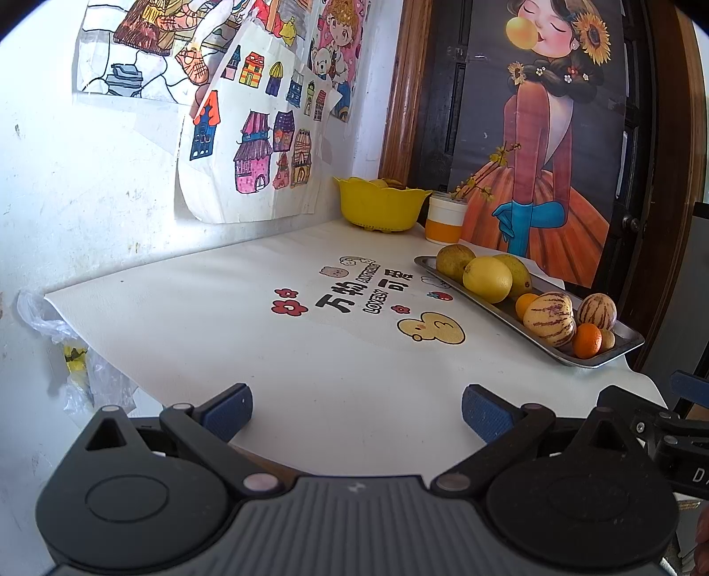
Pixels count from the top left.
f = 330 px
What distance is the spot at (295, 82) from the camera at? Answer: Somewhere near 0.398 m.
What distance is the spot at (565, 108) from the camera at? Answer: Somewhere near 0.742 m.
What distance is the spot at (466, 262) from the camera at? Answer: Somewhere near 0.382 m.
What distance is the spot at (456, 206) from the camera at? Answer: Somewhere near 0.618 m.
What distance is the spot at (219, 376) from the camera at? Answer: Somewhere near 0.170 m.
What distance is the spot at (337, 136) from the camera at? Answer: Somewhere near 0.630 m.
